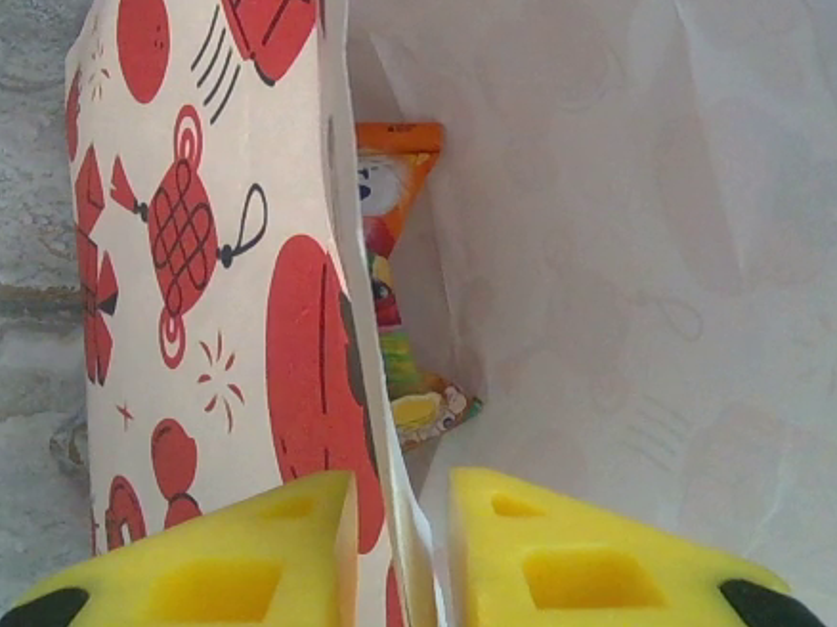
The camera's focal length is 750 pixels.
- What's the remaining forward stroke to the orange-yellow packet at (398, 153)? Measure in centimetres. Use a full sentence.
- The gripper's remaining advance to be level with the orange-yellow packet at (398, 153) is 20.4 centimetres.
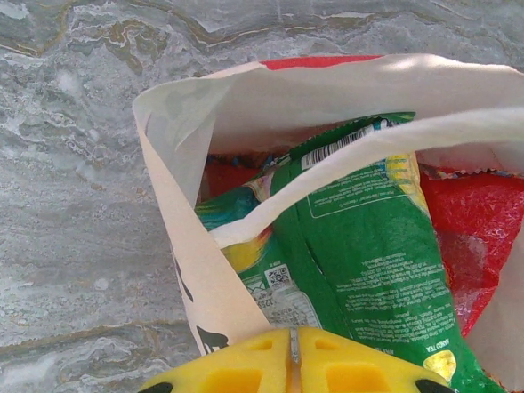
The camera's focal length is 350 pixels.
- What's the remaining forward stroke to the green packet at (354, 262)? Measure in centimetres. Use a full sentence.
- The gripper's remaining advance to be level with the green packet at (354, 262) is 5.5 centimetres.
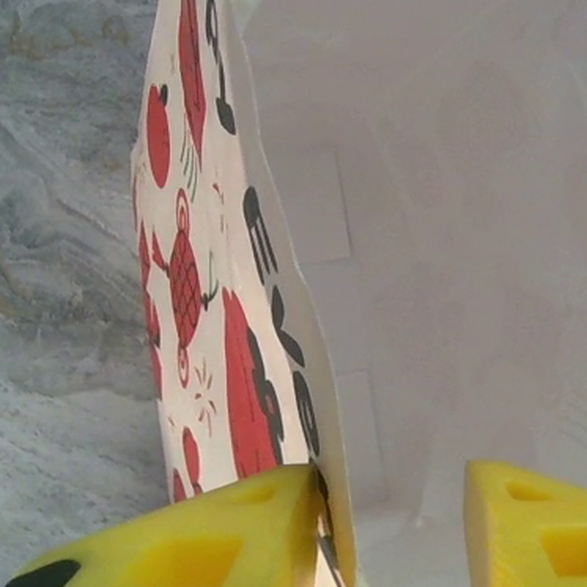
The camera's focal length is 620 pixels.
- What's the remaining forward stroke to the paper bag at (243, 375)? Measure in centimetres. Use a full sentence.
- The gripper's remaining advance to be level with the paper bag at (243, 375) is 3.2 centimetres.
